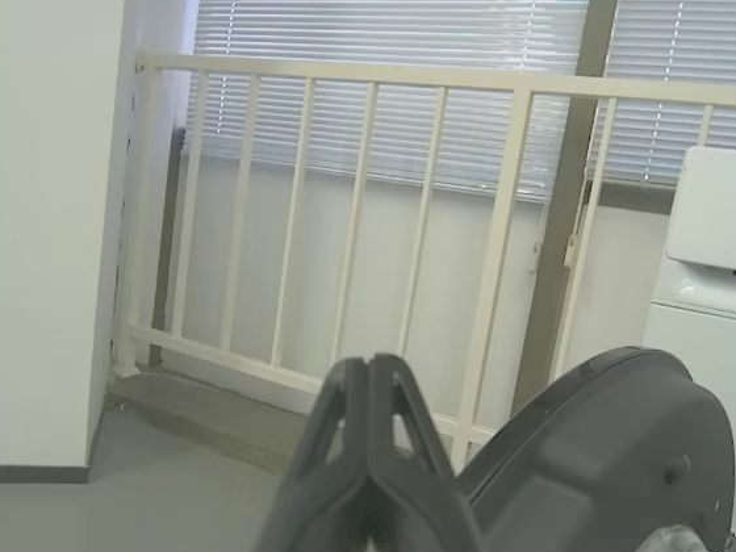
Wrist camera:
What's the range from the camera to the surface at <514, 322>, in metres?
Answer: about 1.264m
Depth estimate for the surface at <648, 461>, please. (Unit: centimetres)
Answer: about 24.9cm
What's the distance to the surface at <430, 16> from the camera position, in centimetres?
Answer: about 130.4cm
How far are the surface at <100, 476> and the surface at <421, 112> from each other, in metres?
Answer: about 0.986m
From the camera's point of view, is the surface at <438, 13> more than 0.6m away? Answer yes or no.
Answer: yes
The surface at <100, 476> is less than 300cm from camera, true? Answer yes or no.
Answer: yes
